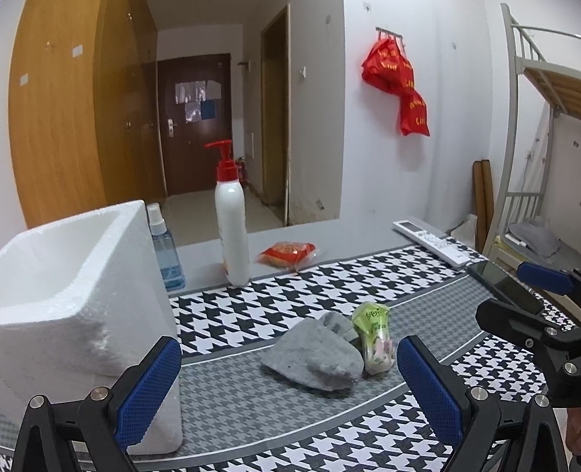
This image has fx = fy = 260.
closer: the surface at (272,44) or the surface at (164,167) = The surface at (272,44).
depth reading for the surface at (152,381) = 0.07 meters.
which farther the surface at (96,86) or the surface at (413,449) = The surface at (96,86).
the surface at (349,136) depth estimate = 1.30 meters.
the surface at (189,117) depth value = 3.16 meters.
